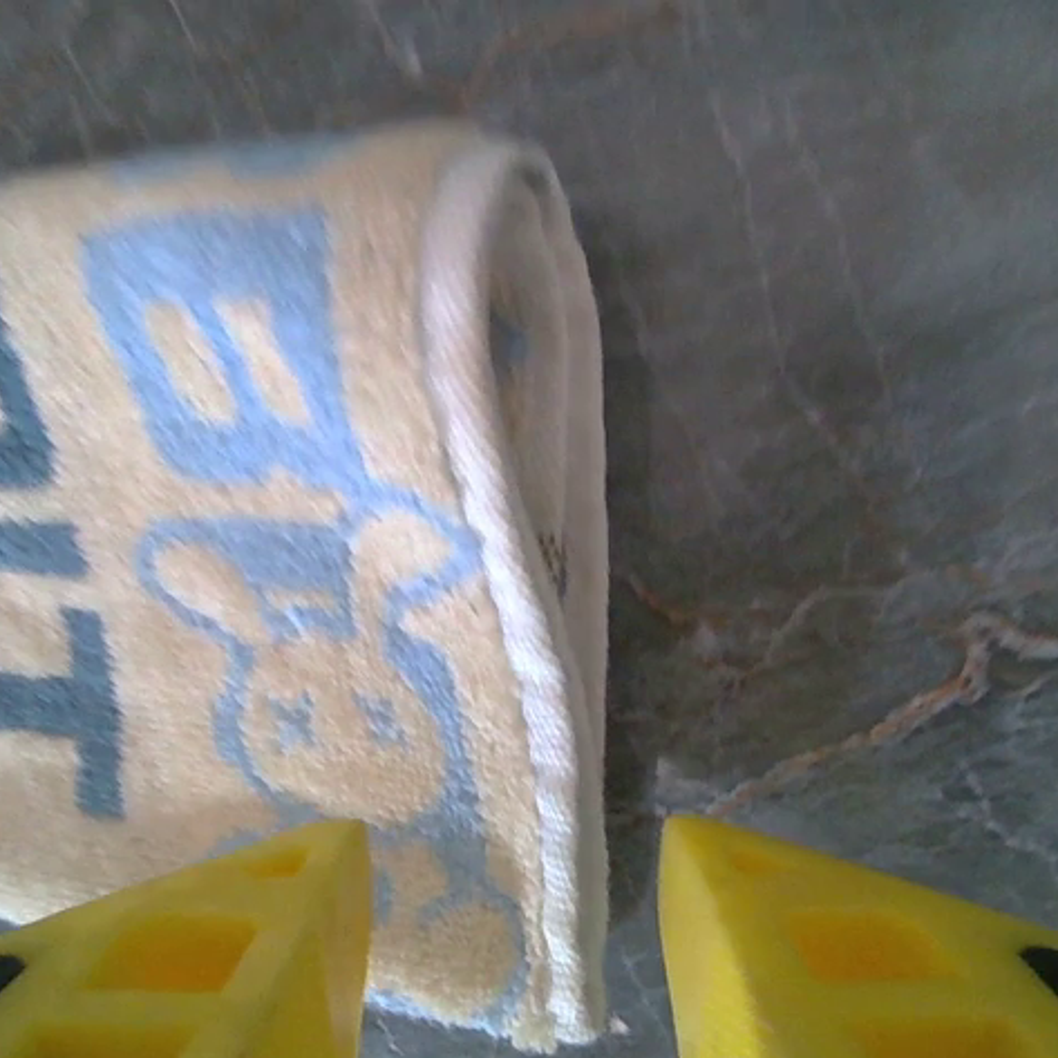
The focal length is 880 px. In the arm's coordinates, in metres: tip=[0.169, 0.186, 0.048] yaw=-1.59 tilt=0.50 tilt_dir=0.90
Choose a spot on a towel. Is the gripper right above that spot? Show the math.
Towel: at (197, 542)
Spot straight below the gripper: (570, 793)
Error right in the image ≈ -0.055 m
Error up in the image ≈ 0.029 m
Image right, in the arm's axes = (cos(yaw), sin(yaw)) = (cos(-1.59), sin(-1.59)) = (-0.019, -1.000)
Image up, in the arm's axes = (-sin(yaw), cos(yaw)) = (1.000, -0.019)
Move = error right · image right + error up · image up = -0.055 · (-0.019, -1.000) + 0.029 · (1.000, -0.019) = (0.030, 0.054) m
Target = tip + move = (0.169, 0.186) + (0.030, 0.054) = (0.199, 0.240) m
Length of the move = √(0.030² + 0.054²) = 0.062 m
Lined up (within 0.02 m)? 0.062 ≥ 0.02, so no
